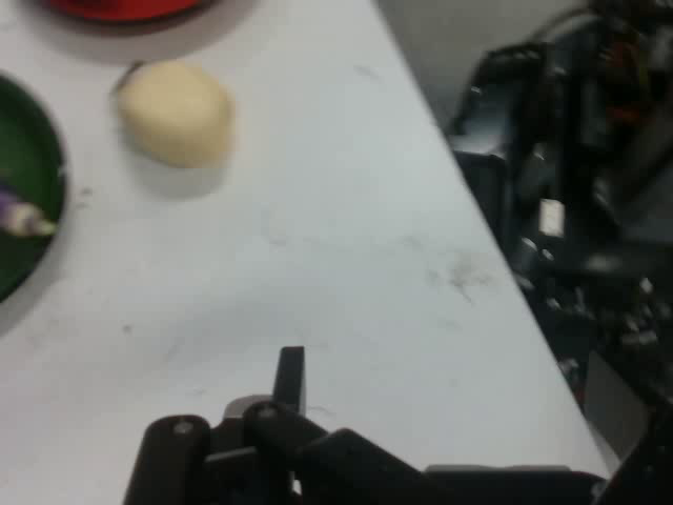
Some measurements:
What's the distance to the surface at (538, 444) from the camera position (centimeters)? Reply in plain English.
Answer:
The estimated depth of the surface at (538, 444) from the camera is 41.6 cm.
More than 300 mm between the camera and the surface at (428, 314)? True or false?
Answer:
True
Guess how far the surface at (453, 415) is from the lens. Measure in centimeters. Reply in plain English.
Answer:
The depth of the surface at (453, 415) is 42.3 cm.
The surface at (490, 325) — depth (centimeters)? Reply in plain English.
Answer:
From where the picture was taken, the surface at (490, 325) is about 43.8 cm away.
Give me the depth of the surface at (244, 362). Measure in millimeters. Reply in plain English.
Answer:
The surface at (244, 362) sits 437 mm from the camera.
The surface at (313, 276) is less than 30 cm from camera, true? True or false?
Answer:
False
